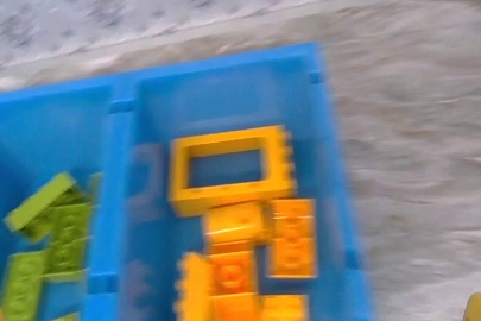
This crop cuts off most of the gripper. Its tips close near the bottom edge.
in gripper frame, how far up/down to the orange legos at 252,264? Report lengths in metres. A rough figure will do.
Down by 0.15 m
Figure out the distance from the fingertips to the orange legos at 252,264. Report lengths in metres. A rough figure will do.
About 0.25 m
